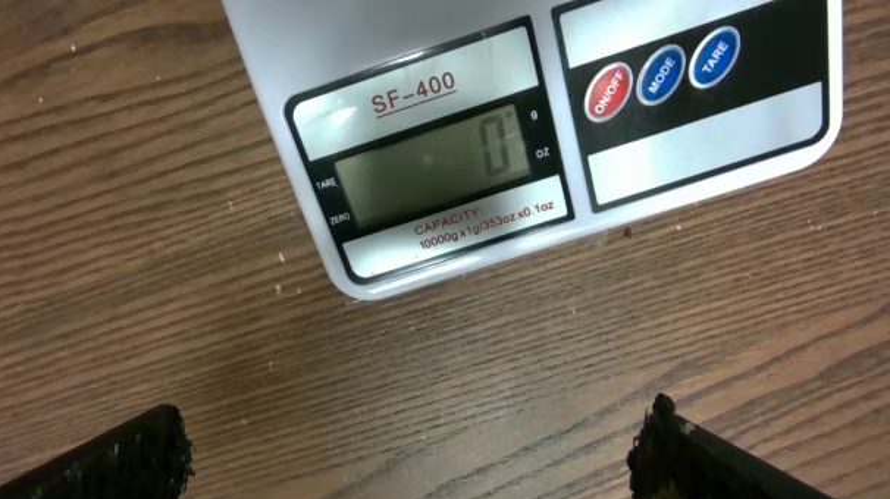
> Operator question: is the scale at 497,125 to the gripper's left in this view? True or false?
false
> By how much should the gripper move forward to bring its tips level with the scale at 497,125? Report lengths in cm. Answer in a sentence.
Projected onto the approach axis, the distance from the fingertips to the scale at 497,125 comes to 6.2 cm.
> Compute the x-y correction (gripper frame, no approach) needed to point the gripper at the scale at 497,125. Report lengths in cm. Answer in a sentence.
The sideways and vertical offset from the gripper's axis to the scale at 497,125 is 2.1 cm to the right and 4.9 cm up.
